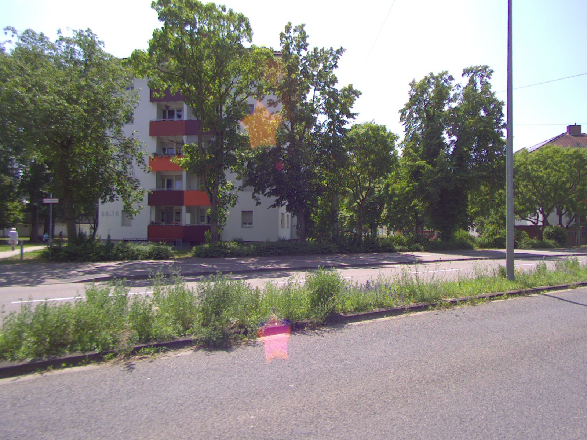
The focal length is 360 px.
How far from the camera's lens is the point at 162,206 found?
2948 cm

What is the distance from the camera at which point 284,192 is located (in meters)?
21.2

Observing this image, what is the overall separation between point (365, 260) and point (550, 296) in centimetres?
907

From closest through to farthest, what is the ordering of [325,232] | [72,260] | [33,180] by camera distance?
[72,260] < [325,232] < [33,180]

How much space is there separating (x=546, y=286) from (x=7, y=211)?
6099 cm

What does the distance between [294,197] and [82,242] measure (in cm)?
1115

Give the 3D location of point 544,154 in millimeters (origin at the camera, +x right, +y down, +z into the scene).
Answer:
(22535, -5678, 33228)

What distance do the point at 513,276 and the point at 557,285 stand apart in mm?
939

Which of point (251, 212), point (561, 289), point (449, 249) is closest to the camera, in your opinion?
point (561, 289)

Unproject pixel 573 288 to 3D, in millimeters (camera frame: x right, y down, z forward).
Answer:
(6943, 1626, 9186)

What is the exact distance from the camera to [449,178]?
25893 millimetres

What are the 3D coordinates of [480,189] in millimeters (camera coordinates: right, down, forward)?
(15393, -2464, 30311)

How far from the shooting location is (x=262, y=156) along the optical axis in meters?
19.4

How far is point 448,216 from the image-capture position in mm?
28494

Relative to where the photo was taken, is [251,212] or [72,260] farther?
[251,212]

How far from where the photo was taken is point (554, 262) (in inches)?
482

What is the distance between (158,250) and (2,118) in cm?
760

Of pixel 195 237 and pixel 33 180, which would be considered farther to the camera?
pixel 33 180

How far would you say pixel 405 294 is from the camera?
23.6 feet

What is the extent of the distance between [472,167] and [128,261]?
23.5m

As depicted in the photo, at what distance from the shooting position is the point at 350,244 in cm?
2274

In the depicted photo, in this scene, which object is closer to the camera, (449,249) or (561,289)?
(561,289)

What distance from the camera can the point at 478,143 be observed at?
27.0 metres
